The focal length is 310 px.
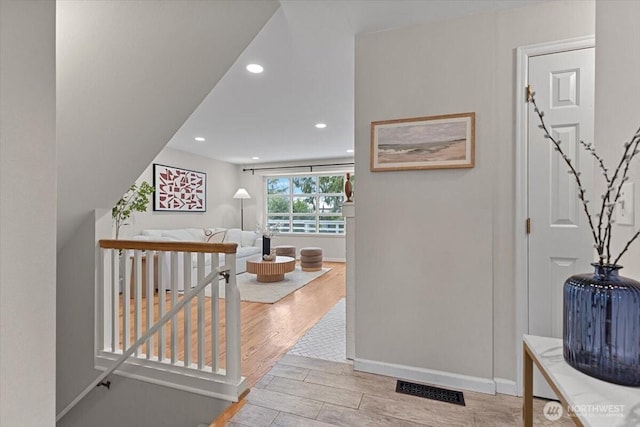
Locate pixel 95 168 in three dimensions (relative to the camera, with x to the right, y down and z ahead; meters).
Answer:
(-1.52, -0.30, 2.12)

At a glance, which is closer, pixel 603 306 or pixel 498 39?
pixel 603 306

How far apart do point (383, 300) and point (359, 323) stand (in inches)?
9.5

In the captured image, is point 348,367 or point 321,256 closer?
point 348,367

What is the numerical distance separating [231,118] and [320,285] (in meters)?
2.74

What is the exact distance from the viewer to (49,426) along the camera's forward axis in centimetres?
73

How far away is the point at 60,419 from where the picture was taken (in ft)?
8.63

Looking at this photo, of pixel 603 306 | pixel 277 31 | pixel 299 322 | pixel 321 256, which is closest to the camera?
pixel 603 306

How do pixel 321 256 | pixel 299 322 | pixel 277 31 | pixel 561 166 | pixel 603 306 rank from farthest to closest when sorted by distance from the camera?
pixel 321 256 > pixel 299 322 > pixel 277 31 > pixel 561 166 > pixel 603 306

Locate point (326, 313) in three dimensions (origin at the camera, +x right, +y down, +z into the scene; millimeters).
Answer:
(71, 1099, 3441)

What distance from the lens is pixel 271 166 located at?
306 inches

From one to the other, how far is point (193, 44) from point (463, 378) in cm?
259

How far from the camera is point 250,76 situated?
9.45ft

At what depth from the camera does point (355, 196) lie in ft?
7.13

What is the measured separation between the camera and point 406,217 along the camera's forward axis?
2037mm

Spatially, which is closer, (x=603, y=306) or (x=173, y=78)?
(x=603, y=306)

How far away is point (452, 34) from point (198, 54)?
5.20 ft

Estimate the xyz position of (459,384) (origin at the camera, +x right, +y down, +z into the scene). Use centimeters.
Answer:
(85, 104, 190)

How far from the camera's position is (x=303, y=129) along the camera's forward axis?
4.81 meters

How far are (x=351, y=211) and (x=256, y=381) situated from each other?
1.30 m

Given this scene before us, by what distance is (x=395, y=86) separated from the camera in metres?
2.05

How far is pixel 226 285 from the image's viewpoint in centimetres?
195

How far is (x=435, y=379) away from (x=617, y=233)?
53.9 inches
